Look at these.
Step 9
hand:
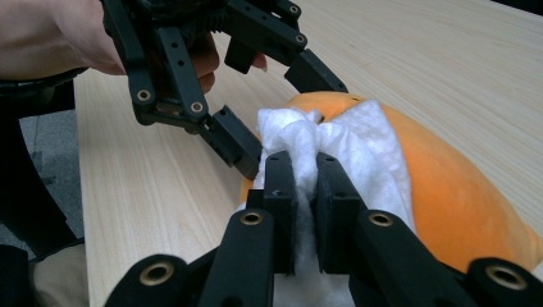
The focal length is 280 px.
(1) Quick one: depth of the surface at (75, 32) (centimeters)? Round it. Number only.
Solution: 17
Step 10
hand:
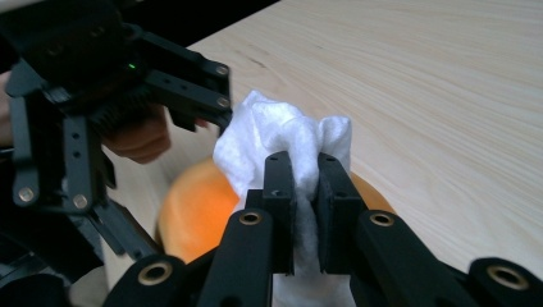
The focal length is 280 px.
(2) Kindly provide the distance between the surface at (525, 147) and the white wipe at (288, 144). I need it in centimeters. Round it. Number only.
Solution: 22
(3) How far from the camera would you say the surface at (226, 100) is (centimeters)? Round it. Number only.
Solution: 16
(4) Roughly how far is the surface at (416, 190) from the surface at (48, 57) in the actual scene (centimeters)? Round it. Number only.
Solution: 24
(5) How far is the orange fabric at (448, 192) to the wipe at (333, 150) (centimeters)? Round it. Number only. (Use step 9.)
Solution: 4
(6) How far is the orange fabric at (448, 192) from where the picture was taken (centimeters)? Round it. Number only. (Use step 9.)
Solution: 10
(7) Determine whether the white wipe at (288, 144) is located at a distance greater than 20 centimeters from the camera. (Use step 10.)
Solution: No
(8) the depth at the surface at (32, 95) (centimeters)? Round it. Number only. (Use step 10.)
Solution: 14
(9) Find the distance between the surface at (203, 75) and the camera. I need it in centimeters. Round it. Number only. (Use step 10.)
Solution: 17
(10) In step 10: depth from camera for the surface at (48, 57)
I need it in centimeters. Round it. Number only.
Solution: 13
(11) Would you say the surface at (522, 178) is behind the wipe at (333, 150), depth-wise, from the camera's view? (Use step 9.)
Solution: Yes
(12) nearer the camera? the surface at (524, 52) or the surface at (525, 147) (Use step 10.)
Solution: surface at (525, 147)
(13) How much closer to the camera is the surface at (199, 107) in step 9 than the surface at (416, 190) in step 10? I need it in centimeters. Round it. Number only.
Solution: 8
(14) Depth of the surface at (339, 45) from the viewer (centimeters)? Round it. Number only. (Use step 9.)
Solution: 37
